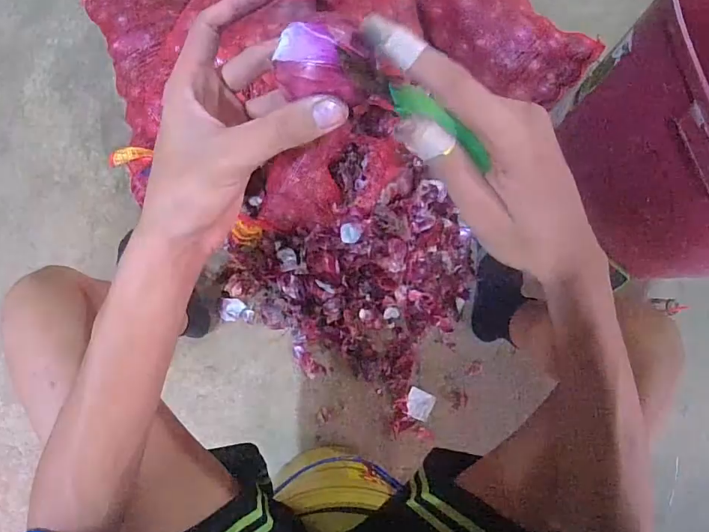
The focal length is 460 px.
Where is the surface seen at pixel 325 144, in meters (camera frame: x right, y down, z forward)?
(-0.044, -0.208, 0.775)

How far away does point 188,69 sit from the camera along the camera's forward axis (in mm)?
240

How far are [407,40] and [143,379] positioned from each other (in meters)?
0.24

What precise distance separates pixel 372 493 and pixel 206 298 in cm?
46.1

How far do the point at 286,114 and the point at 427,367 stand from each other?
26.61 inches

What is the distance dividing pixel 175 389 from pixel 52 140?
1.944 feet

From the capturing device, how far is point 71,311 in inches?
11.76

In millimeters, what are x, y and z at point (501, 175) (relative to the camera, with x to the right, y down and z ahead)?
(78, -48, 231)

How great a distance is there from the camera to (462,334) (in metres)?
0.83

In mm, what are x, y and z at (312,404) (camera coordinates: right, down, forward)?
(-71, 243, 791)

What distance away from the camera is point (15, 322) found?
0.943ft

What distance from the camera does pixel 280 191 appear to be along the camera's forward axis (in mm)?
772

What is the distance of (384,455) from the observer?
0.78 m

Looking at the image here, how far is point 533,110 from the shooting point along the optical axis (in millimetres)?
232

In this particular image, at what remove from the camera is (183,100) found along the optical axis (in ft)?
0.78

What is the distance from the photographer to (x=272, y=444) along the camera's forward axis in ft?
2.57
